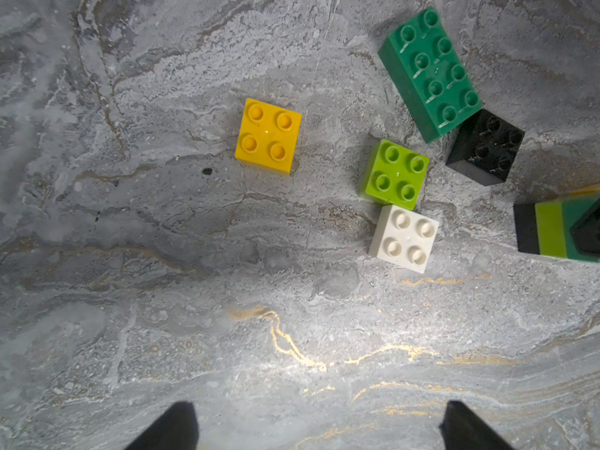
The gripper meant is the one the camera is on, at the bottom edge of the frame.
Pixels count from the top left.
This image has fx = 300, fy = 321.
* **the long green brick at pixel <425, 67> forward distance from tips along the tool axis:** 13.6 cm.
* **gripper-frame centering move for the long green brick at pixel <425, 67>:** 6.0 cm to the right, 10.0 cm up.
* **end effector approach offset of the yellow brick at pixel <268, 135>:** 11.4 cm.
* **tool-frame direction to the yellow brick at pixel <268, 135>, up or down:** Up.
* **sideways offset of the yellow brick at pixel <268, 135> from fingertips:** 2.9 cm to the left.
